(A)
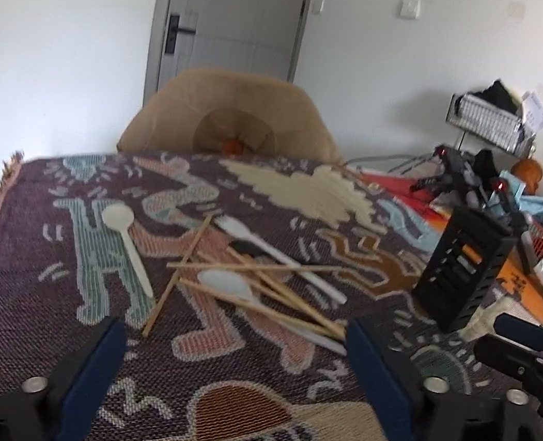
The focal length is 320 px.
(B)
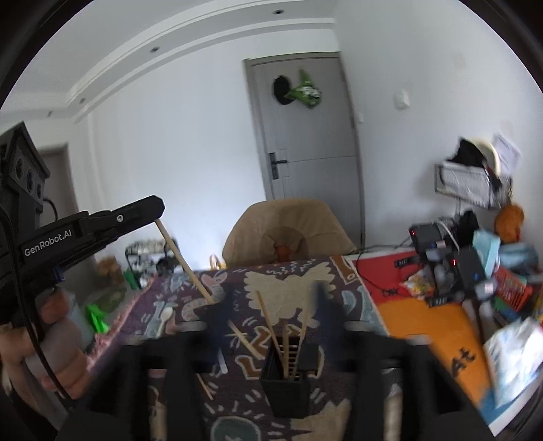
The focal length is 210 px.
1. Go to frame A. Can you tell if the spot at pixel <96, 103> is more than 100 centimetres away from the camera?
yes
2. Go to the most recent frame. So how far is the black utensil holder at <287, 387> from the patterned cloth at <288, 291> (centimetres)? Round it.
Going straight from the black utensil holder at <287, 387> to the patterned cloth at <288, 291> covers 34 centimetres.
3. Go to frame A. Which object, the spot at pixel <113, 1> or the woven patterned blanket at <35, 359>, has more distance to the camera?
Comparing the woven patterned blanket at <35, 359> and the spot at pixel <113, 1>, the more distant object is the spot at pixel <113, 1>.
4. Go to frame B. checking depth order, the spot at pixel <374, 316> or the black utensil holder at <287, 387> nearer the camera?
Of the spot at pixel <374, 316> and the black utensil holder at <287, 387>, nearest the camera position is the black utensil holder at <287, 387>.
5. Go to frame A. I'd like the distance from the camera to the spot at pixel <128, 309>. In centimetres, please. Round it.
The distance between the lens and the spot at pixel <128, 309> is 23 centimetres.
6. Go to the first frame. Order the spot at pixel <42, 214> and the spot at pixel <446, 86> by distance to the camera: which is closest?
Between the spot at pixel <42, 214> and the spot at pixel <446, 86>, the one more in the foreground is the spot at pixel <42, 214>.
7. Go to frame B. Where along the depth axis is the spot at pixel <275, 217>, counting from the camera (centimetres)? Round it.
Along the camera's viewing axis, the spot at pixel <275, 217> is 86 centimetres out.
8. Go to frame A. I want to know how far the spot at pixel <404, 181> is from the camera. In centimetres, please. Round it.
The depth of the spot at pixel <404, 181> is 79 centimetres.
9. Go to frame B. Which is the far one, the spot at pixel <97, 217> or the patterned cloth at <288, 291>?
Between the spot at pixel <97, 217> and the patterned cloth at <288, 291>, the greater distance from the camera belongs to the patterned cloth at <288, 291>.
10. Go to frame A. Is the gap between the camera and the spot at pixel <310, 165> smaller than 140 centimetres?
yes
